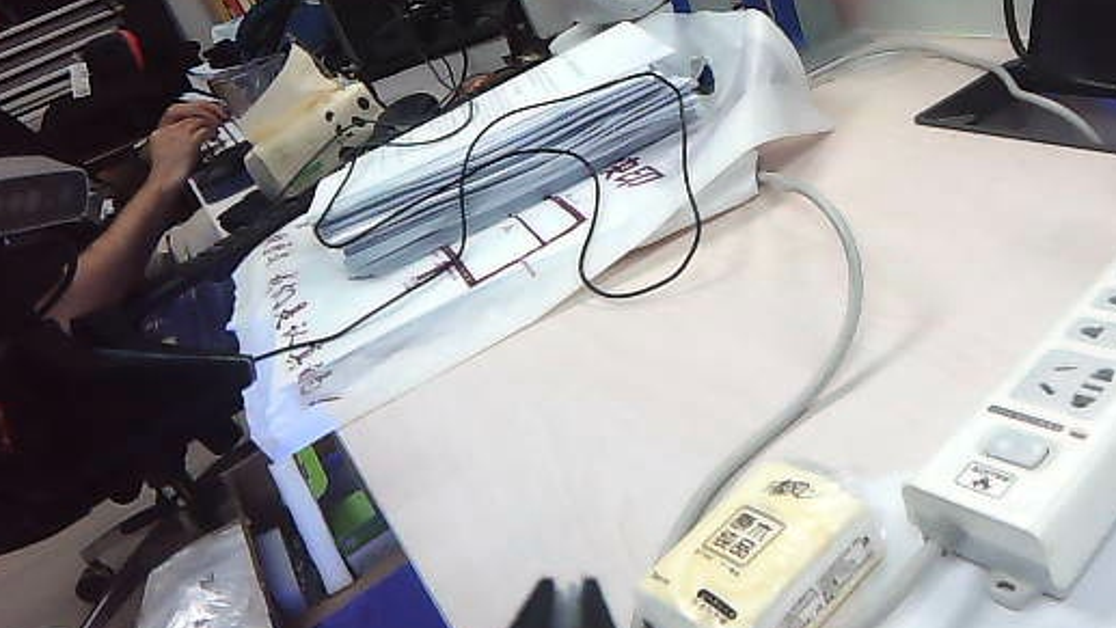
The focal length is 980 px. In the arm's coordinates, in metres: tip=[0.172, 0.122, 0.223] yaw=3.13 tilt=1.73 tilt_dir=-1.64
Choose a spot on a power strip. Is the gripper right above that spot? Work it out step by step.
Power strip: at (1104, 402)
Where the gripper would land: below the image
Offset right in the image ≈ 0.116 m
Offset up in the image ≈ 0.227 m
Image right, in the arm's axes = (cos(yaw), sin(yaw)) = (cos(3.13), sin(3.13)) = (-1.000, 0.012)
Image up, in the arm's axes = (-sin(yaw), cos(yaw)) = (-0.012, -1.000)
Move = offset right * image right + offset up * image up = 0.116 * (-1.000, 0.012) + 0.227 * (-0.012, -1.000) = (-0.119, -0.226) m
Goal = tip + move = (0.172, 0.122) + (-0.119, -0.226) = (0.053, -0.104) m
Distance to move = sqrt((-0.119)^2 + (-0.226)^2) = 0.255 m
Lined up (within 0.02 m)? 0.255 >= 0.02, so no
